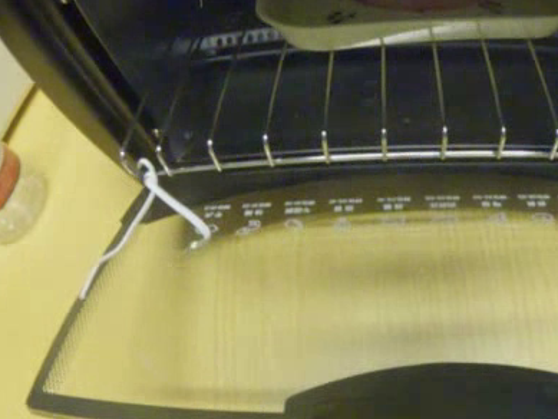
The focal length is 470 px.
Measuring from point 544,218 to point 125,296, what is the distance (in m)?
0.236

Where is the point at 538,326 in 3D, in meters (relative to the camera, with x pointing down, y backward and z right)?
(0.062, -0.184, 0.121)

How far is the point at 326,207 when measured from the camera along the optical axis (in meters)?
0.244

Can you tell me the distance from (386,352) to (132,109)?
7.13 inches

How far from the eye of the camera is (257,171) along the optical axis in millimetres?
246

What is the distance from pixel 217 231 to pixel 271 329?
0.228 feet

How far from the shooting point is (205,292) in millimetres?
239

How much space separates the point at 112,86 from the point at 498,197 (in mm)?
205

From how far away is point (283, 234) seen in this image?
0.799 feet

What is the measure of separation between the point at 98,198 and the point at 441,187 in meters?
0.220

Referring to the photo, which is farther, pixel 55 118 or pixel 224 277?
pixel 55 118

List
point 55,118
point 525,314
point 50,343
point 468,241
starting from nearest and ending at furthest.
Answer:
point 525,314 → point 468,241 → point 50,343 → point 55,118

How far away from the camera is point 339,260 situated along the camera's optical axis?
8.98 inches

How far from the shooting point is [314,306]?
0.720 ft

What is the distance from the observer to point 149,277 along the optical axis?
252 mm

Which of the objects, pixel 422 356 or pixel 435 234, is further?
pixel 435 234

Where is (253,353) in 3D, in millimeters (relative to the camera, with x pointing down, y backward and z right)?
(79, -216, -15)

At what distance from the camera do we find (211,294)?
23.7 cm

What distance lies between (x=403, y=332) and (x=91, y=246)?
0.662ft

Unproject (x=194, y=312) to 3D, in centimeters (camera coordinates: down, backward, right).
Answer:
(5.9, -23.5, -4.7)

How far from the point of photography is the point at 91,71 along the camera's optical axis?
0.612 ft

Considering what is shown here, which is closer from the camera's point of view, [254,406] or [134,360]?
[254,406]

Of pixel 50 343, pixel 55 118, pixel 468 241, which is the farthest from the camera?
pixel 55 118
